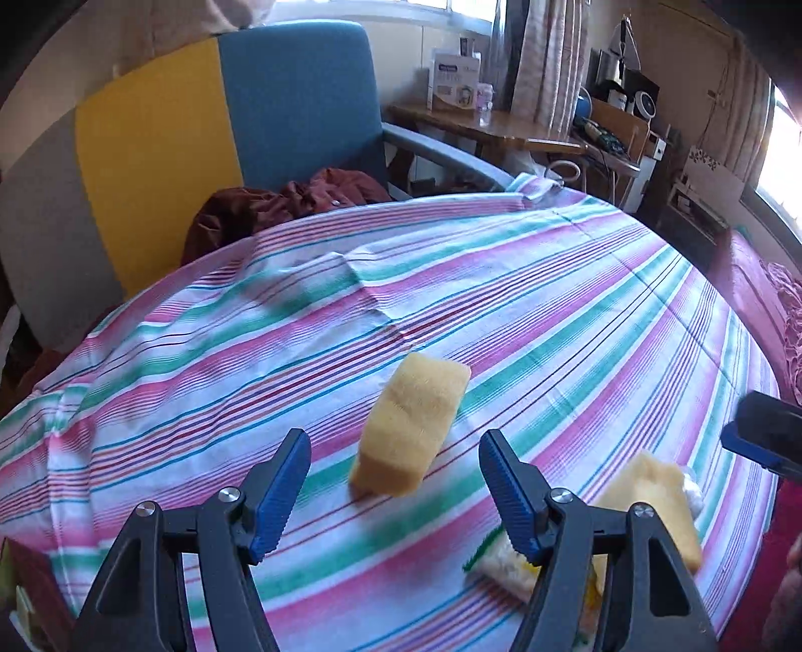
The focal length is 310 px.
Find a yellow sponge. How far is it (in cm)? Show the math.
Pixel: (410, 420)
Edge pixels: (372, 409), (443, 440)
Size in the image = sqrt((443 - 372)**2 + (440 - 409)**2) = 77 px
Actual size ~ 3.5 cm
Distance = focal length * actual size / size in the image = 310 * 3.5 / 77 = 14.1 cm
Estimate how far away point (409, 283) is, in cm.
26.5
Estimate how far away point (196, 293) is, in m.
0.249
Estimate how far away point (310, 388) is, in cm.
20.1
